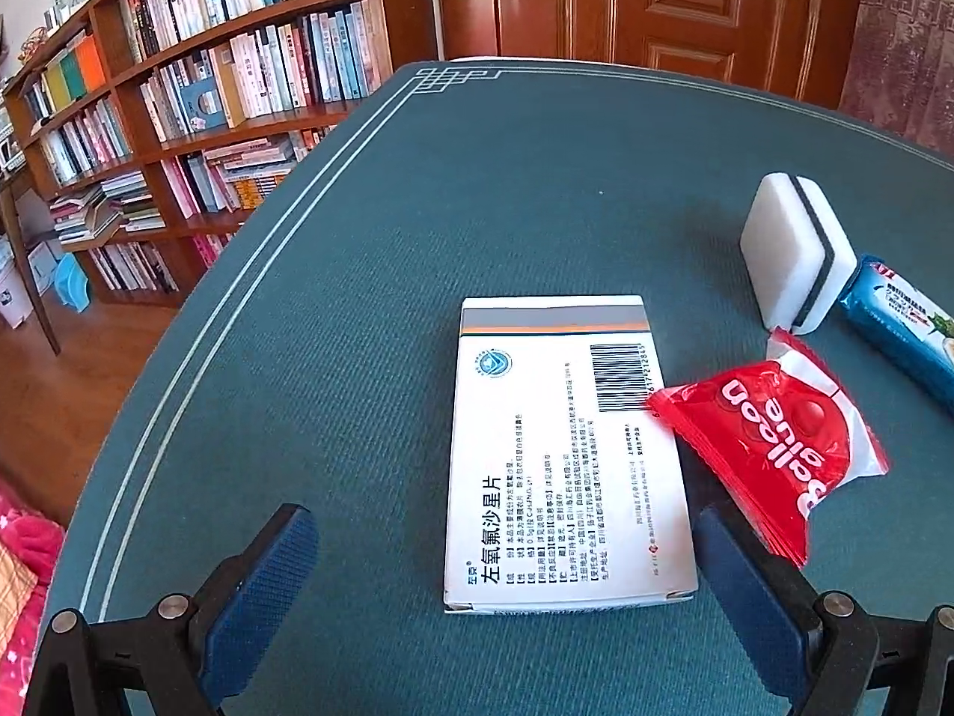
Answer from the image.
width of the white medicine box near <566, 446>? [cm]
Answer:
6.2 cm.
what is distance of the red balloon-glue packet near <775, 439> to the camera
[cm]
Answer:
11.4 cm.
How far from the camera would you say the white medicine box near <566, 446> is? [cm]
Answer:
12.3 cm.
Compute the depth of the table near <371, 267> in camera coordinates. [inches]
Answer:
8.0 in.
